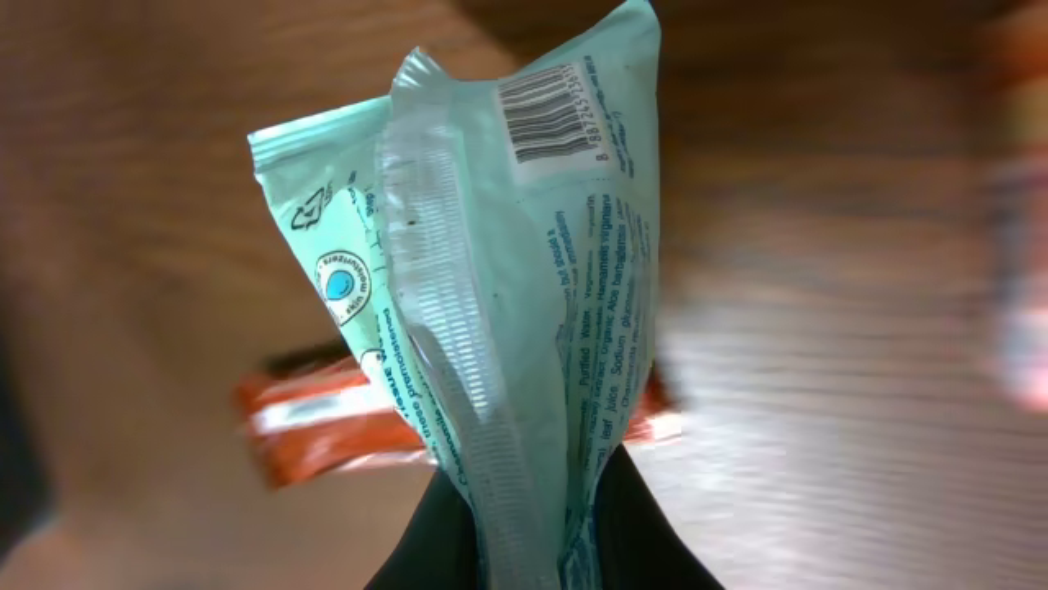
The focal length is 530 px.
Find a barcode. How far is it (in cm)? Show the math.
Pixel: (547, 105)
Endpoints: (509, 131), (593, 110)
Span in the image = √((593 − 509)² + (131 − 110)²) = 87 px
Real span ≈ 1.3 cm
Distance = focal length × real span / span in the image = 530 × 1.3 / 87 = 7.9 cm
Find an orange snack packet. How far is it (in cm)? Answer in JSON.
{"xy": [325, 423], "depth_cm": 20.5}
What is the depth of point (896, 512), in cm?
14.1
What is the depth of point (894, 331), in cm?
12.9
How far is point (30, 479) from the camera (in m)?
0.37
